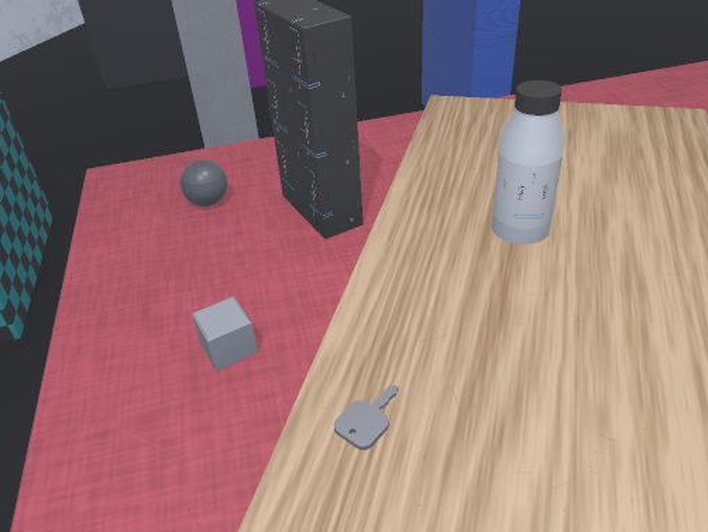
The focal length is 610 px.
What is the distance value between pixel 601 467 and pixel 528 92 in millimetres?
243

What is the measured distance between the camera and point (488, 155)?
0.592 metres

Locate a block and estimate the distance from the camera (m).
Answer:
[224, 333], 0.384 m

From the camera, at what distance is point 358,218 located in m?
0.511

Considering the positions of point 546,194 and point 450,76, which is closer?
point 546,194

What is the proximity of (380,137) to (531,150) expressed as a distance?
0.238m

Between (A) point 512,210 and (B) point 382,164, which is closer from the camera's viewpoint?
(A) point 512,210

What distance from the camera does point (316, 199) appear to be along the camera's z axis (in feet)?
1.599

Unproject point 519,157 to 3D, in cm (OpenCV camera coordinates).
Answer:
(11.8, -7.8, 43.7)

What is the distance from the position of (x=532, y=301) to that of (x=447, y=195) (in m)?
0.147

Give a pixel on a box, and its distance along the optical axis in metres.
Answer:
(313, 109), 0.432 metres

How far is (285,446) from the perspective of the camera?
35.0 centimetres

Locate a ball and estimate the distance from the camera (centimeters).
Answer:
[203, 182], 52.6 centimeters

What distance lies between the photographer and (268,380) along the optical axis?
0.391m

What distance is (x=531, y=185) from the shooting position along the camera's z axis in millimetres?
448

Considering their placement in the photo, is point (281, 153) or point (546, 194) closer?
point (546, 194)

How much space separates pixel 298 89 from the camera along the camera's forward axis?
17.25 inches

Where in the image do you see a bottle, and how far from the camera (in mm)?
(529, 164), 438 mm

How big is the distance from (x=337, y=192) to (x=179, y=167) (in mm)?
218

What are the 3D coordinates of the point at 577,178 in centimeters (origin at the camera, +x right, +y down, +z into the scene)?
(20.0, -7.9, 55.2)

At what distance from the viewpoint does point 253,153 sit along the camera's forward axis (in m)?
0.631
